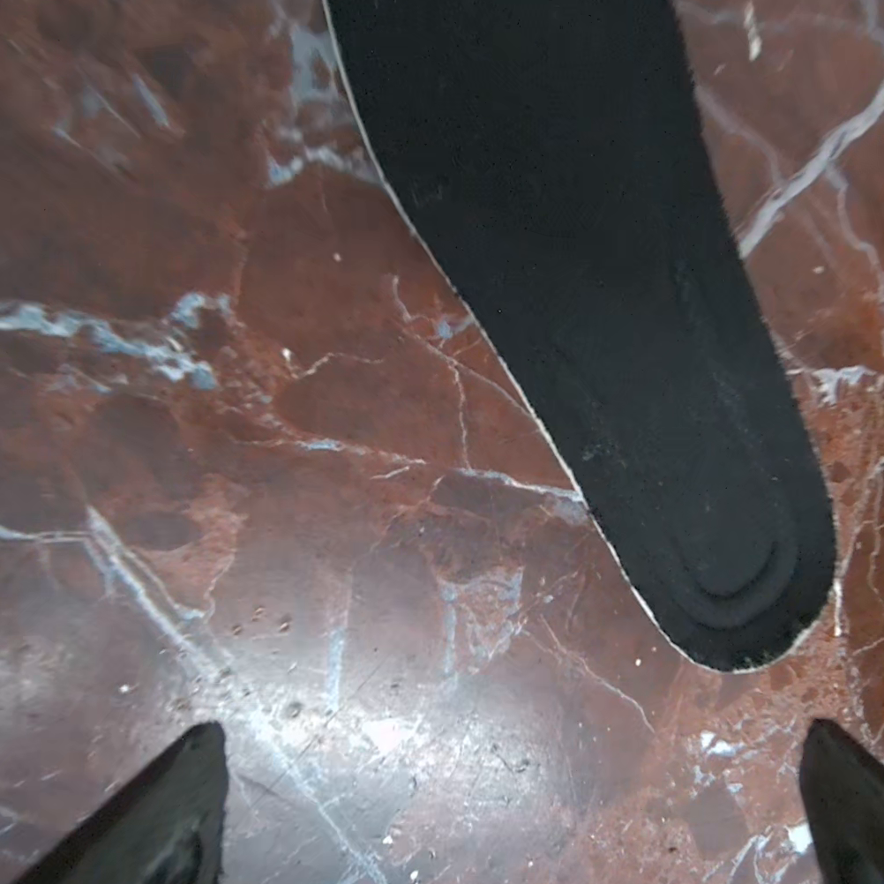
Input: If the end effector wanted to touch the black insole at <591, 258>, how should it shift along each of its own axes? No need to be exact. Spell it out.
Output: right two centimetres, up five centimetres, forward eight centimetres
